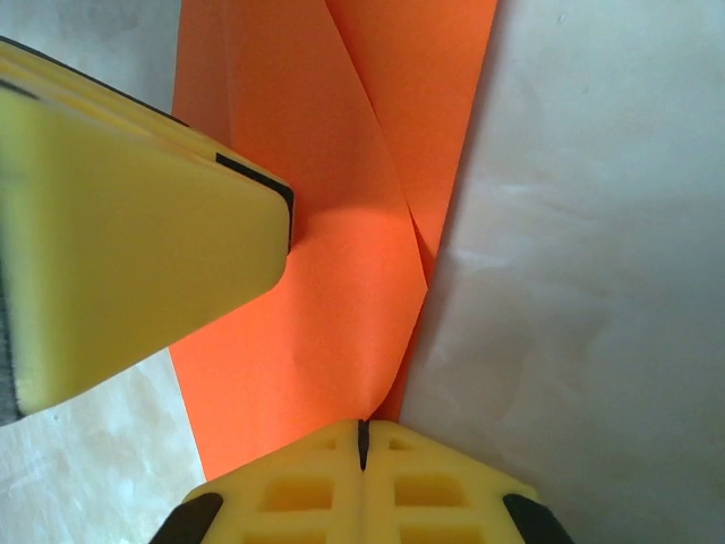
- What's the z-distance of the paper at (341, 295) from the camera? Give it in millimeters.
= 94
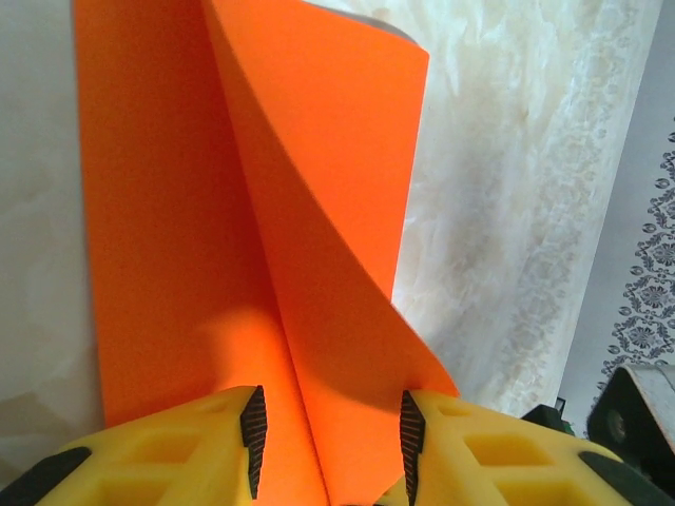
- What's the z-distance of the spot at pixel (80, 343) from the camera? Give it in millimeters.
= 73
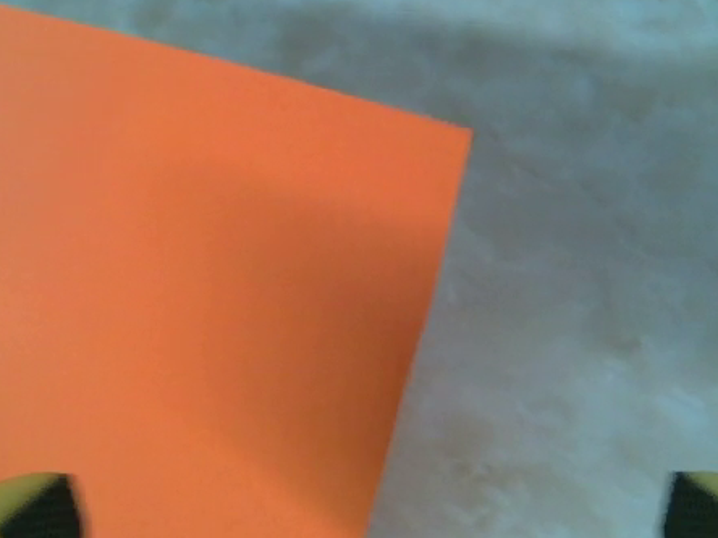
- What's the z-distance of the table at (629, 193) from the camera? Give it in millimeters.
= 306
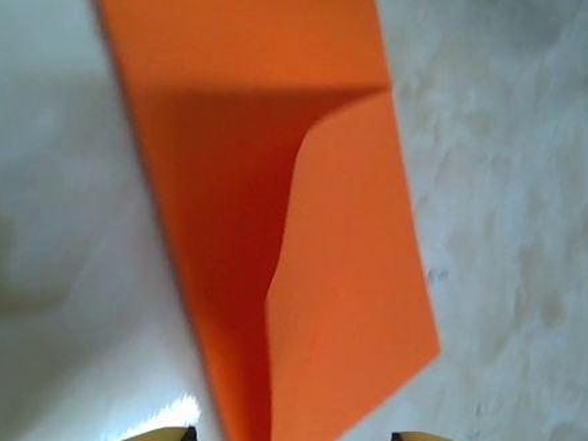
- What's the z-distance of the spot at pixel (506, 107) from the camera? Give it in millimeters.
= 242
